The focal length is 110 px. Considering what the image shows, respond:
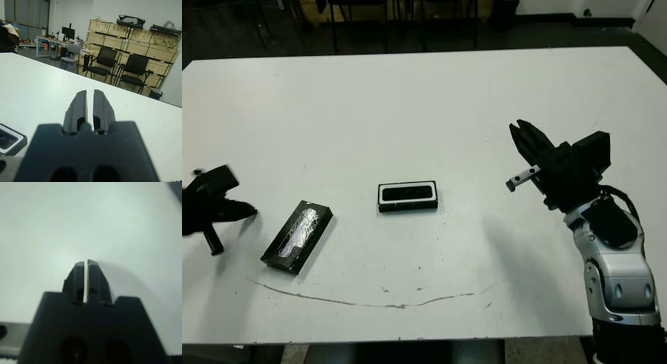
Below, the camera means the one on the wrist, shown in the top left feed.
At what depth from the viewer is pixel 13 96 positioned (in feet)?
1.173

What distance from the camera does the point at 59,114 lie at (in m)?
0.327

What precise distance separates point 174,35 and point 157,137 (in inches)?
111.62

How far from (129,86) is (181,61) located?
1.028 metres

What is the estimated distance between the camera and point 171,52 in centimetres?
228.7

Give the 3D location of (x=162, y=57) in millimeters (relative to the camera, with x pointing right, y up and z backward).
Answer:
(1462, 692, -2356)

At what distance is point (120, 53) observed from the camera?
266.5cm

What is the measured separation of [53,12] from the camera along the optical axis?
4360mm

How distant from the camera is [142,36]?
8.455 feet

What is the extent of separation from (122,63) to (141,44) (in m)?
0.528

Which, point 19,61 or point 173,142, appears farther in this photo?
point 19,61

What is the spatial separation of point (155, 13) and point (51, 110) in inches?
127.46

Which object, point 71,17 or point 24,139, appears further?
point 71,17

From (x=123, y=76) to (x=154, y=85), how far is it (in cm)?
74.7

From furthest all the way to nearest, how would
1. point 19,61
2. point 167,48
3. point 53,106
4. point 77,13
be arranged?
point 77,13
point 167,48
point 19,61
point 53,106

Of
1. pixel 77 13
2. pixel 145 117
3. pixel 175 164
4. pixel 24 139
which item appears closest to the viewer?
pixel 24 139

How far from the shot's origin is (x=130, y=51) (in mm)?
2575

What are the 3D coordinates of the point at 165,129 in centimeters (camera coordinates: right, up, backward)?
(24.7, -12.9, -36.9)

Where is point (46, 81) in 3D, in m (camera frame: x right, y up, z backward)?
(-0.205, 0.043, -0.524)

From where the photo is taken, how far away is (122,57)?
8.710 feet

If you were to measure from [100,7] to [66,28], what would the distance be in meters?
1.350

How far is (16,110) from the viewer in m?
0.306

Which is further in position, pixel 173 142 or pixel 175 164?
pixel 173 142
